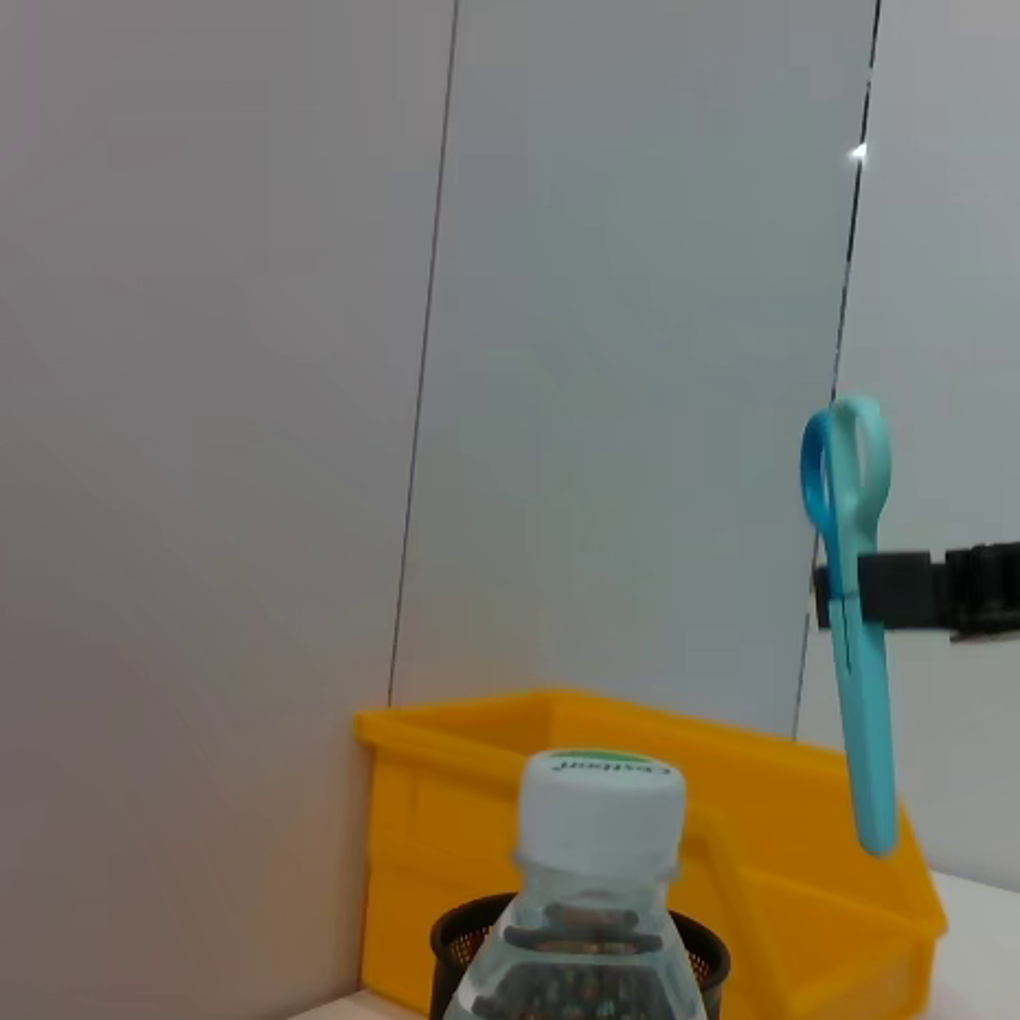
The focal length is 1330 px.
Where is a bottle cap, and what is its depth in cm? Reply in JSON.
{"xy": [597, 808], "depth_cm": 23.9}
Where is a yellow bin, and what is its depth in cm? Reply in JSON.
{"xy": [832, 928], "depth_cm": 57.2}
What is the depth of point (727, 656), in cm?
82.7
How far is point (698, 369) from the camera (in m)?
0.762
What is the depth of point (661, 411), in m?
0.732
